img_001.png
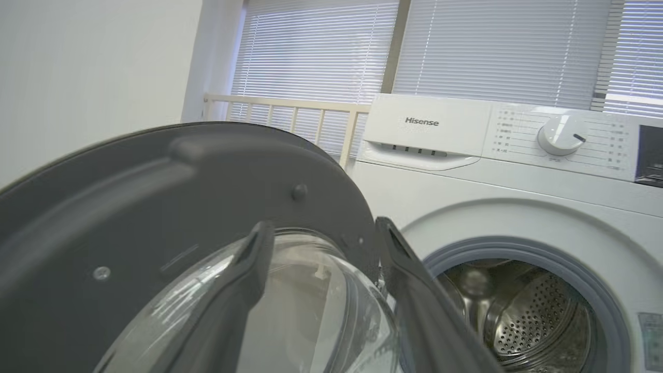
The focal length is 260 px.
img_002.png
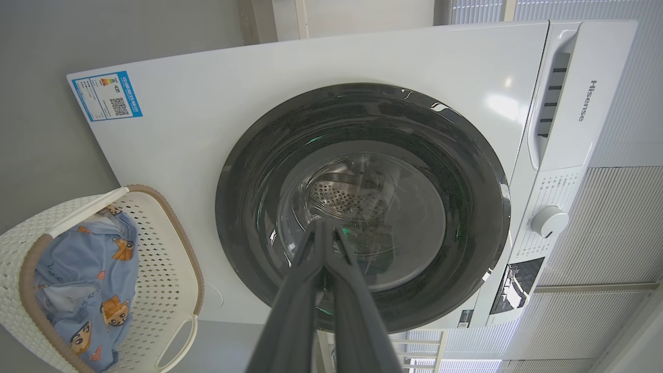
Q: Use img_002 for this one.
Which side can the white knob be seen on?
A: Right
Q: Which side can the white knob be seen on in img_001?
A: Right
